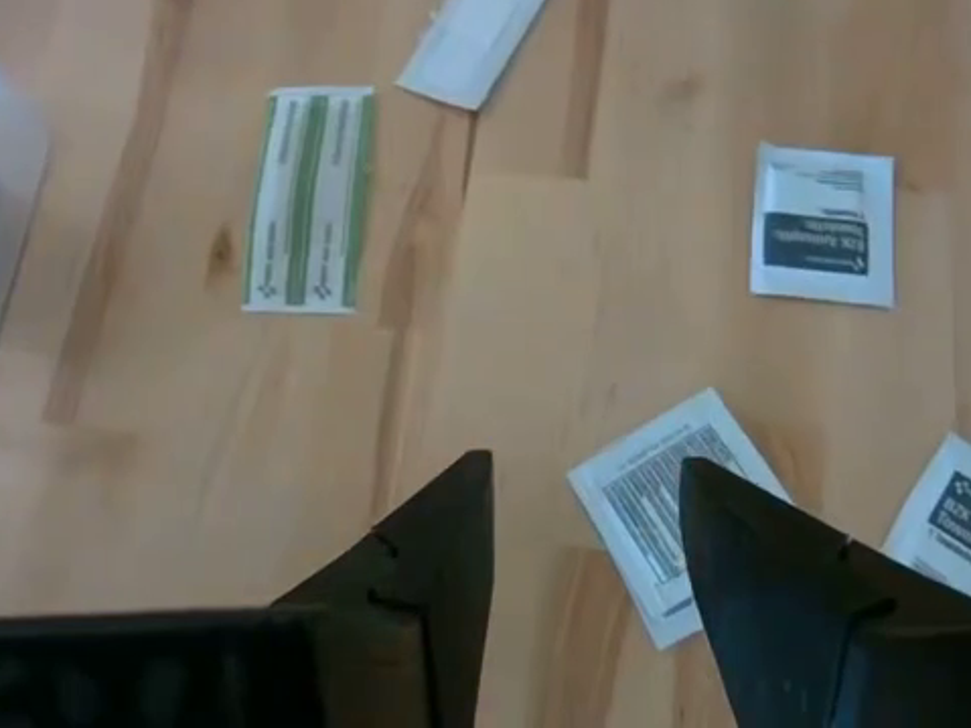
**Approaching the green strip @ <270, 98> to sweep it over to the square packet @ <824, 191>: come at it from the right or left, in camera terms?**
Left

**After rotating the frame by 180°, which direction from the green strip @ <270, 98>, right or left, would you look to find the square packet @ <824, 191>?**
Left

